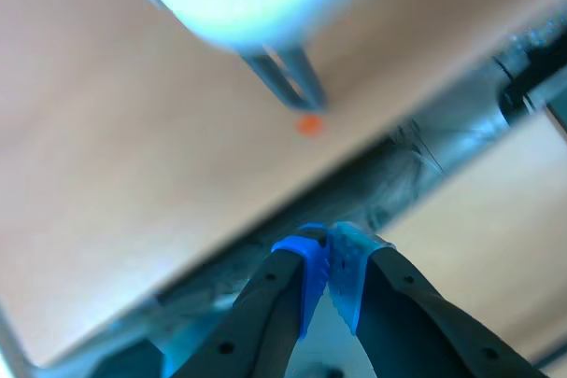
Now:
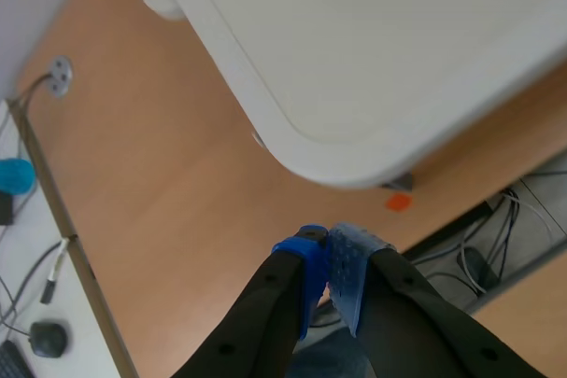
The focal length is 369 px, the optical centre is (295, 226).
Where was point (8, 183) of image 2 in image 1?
out of view
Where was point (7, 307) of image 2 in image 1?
out of view
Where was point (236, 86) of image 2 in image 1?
out of view
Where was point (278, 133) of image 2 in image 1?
out of view
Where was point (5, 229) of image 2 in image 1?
out of view
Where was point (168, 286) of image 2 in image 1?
[55, 230]
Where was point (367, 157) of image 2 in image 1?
out of view
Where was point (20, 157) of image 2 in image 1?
out of view
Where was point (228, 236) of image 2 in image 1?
[127, 170]
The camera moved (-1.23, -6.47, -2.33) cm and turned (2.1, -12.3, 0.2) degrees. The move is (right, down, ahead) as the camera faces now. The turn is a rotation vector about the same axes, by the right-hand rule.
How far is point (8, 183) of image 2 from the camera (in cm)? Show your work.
Same point in image 1: out of view, so can't triangulate
Estimated depth ≈ 65.6 cm
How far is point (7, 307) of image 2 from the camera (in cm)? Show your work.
Same point in image 1: out of view, so can't triangulate
Estimated depth ≈ 70.9 cm
